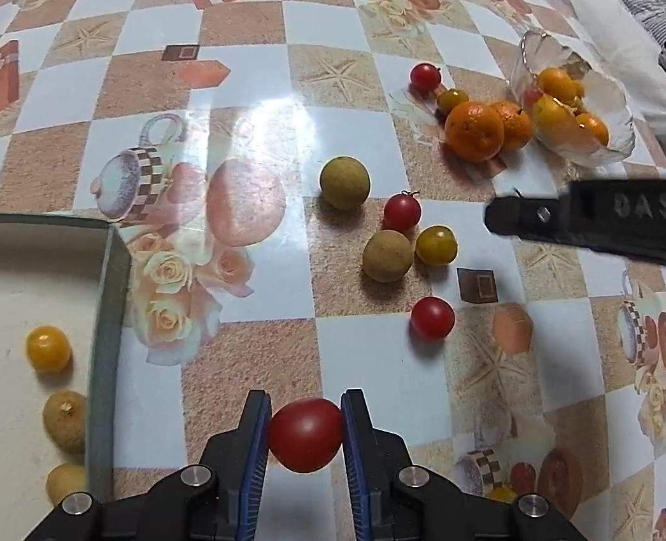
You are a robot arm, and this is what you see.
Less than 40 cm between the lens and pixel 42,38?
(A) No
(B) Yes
(B) Yes

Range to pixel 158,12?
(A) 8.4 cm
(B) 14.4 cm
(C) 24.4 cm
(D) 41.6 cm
(C) 24.4 cm

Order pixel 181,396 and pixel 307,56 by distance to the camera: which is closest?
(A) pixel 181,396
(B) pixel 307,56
(A) pixel 181,396

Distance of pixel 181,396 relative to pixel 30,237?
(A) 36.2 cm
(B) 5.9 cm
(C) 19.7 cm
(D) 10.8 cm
(D) 10.8 cm

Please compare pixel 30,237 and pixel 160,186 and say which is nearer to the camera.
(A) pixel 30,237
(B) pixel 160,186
(A) pixel 30,237

